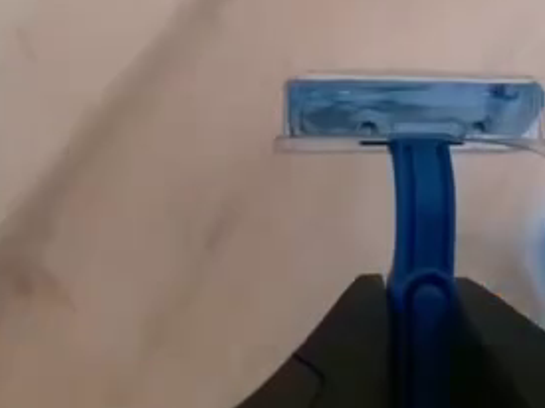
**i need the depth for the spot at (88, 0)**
It's about 0.129 meters away.

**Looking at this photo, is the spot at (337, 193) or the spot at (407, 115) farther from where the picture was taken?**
It's the spot at (337, 193).

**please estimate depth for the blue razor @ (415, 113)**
The blue razor @ (415, 113) sits about 0.102 meters away.

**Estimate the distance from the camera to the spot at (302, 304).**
The spot at (302, 304) sits about 0.130 meters away.

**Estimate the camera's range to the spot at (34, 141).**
I'd say 0.127 meters.

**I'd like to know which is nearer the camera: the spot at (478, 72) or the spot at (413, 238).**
The spot at (413, 238) is nearer.

